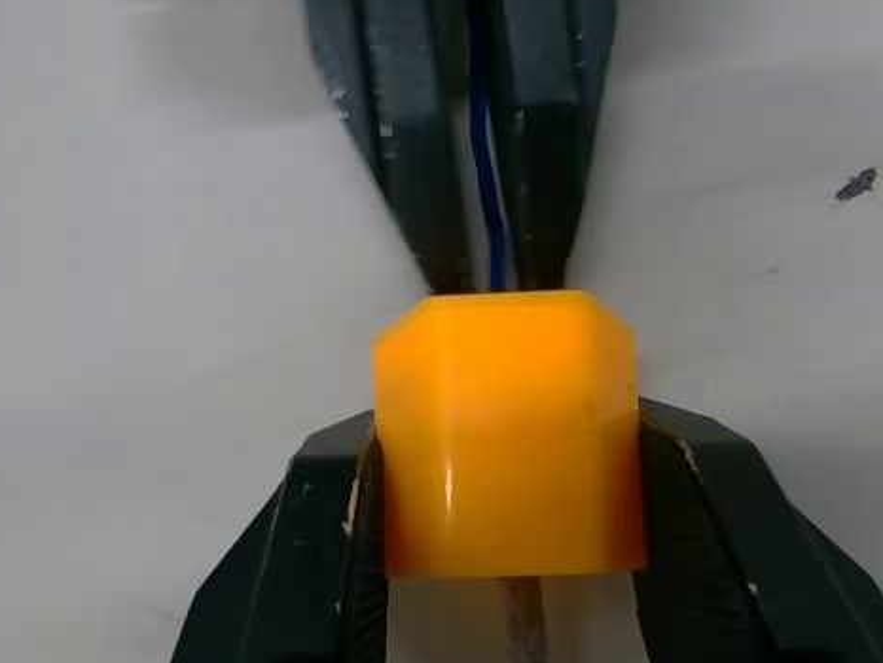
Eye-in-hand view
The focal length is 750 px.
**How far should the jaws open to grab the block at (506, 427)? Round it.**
1 inch

